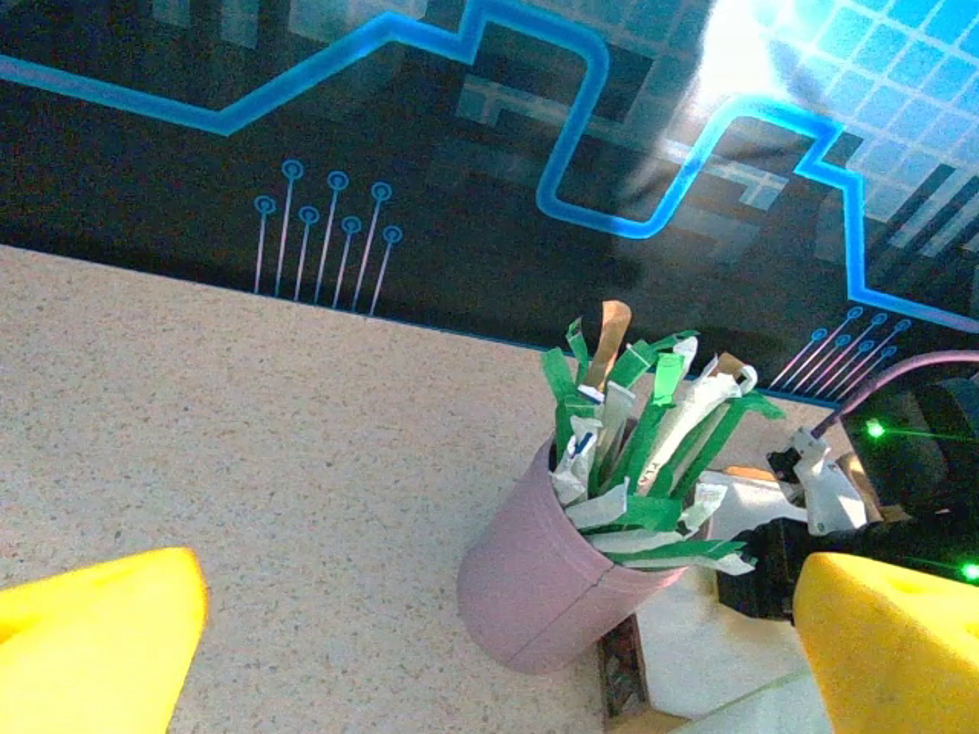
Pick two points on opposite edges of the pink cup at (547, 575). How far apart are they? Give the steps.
Physical size ≈ 9.3 cm
Edges: (492, 522), (606, 632)
Size in the image = √((606 - 492)² + (632 - 522)²) = 158 px
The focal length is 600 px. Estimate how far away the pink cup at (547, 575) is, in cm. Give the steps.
Depth = focal length · physical size / size in the image = 600 · 9.3 / 158 = 35.3 cm
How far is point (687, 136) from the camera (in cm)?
49.9
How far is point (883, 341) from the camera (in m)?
0.708
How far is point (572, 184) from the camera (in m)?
0.521
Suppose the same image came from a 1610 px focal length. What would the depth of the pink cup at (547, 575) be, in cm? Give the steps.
Depth = focal length · physical size / size in the image = 1610 · 9.3 / 158 = 94.8 cm
